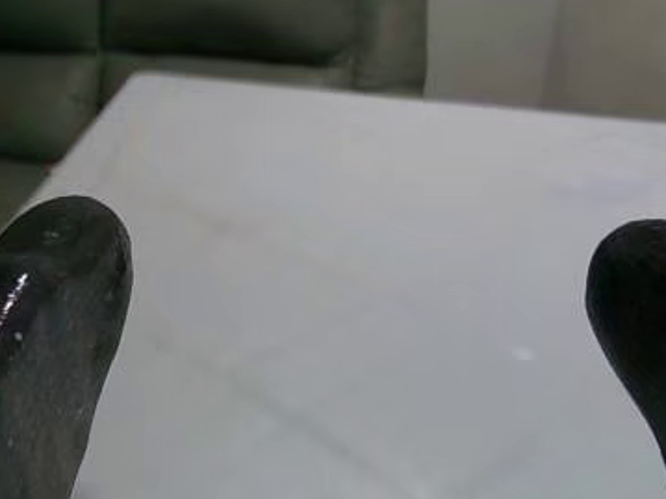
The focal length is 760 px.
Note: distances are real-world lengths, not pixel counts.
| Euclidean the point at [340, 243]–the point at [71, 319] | 15.2 inches |
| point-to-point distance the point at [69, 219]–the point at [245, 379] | 9.7 inches |
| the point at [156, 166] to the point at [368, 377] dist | 11.7 inches |
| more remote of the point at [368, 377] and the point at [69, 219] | the point at [368, 377] |
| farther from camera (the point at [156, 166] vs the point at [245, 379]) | the point at [156, 166] |
